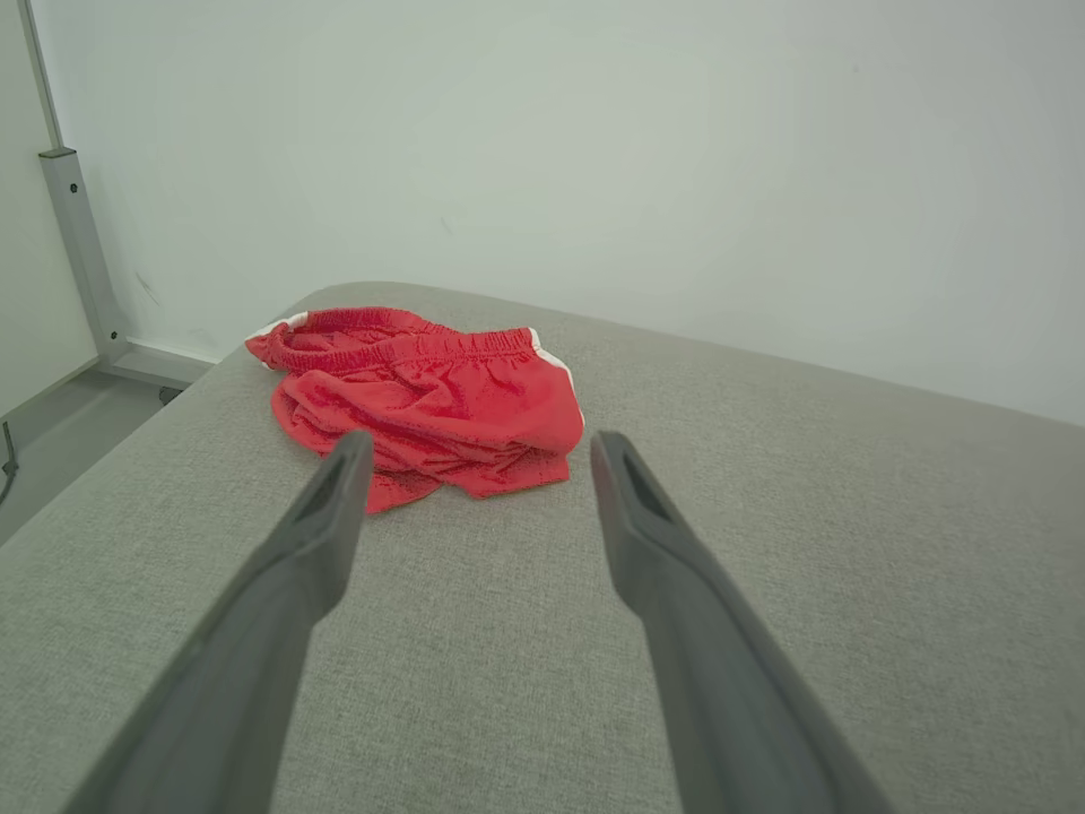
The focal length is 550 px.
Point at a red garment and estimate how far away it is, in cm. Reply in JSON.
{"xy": [458, 397], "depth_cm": 29.7}
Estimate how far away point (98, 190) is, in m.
0.755
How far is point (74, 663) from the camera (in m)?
0.217
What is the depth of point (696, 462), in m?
0.324
